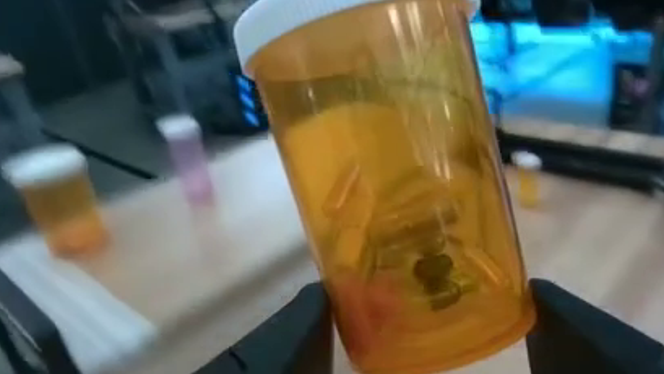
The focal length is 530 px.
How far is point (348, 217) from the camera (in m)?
0.09
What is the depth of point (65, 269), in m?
0.35
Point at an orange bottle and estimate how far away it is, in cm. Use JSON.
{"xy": [396, 163], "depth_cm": 8.7}
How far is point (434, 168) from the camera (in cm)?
8.8
